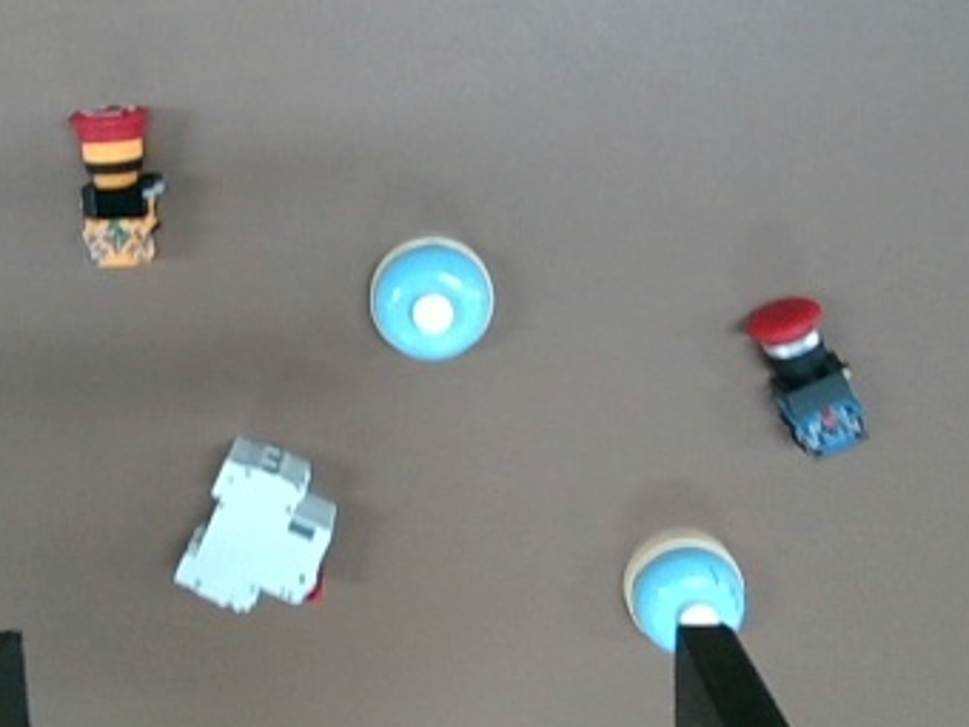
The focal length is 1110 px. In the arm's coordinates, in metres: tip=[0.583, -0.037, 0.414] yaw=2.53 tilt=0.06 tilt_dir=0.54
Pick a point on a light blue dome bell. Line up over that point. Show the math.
Light blue dome bell: at (431, 286)
Spot straight below the gripper: (411, 228)
Error right in the picture ≈ 0.011 m
Error up in the picture ≈ -0.026 m
Picture right, in the arm's axes = (cos(yaw), sin(yaw)) = (cos(2.53), sin(2.53)) = (-0.819, 0.574)
Picture up, in the arm's axes = (-sin(yaw), cos(yaw)) = (-0.574, -0.819)
Move = error right × picture right + error up × picture up = 0.011 × (-0.819, 0.574) + (-0.026) × (-0.574, -0.819) = (0.006, 0.028) m
Target = tip + move = (0.583, -0.037) + (0.006, 0.028) = (0.589, -0.009) m
Length of the move = √(0.006² + 0.028²) = 0.029 m
Lined up before the move (within 0.02 m)? 0.029 ≥ 0.02, so no
